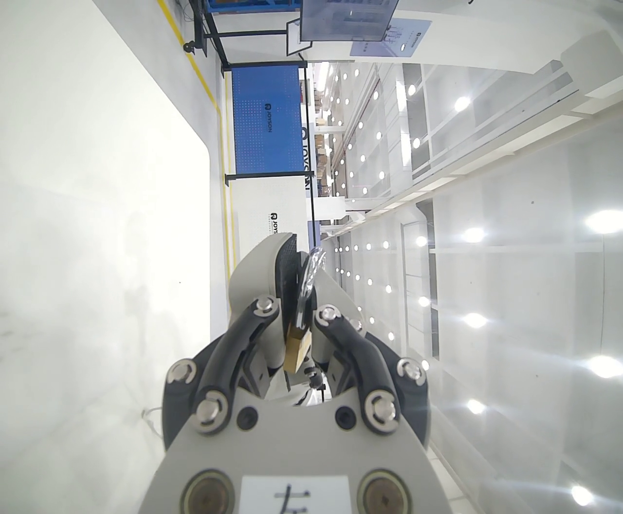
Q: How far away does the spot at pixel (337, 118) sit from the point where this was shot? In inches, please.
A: 410.1 inches
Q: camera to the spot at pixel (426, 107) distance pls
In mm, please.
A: 8448 millimeters
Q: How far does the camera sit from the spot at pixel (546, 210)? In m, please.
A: 5.677 meters
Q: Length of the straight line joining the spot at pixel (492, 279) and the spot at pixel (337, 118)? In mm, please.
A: 8904 millimeters
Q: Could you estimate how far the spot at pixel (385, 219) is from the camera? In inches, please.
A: 420.5 inches
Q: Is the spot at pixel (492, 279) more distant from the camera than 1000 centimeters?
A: no
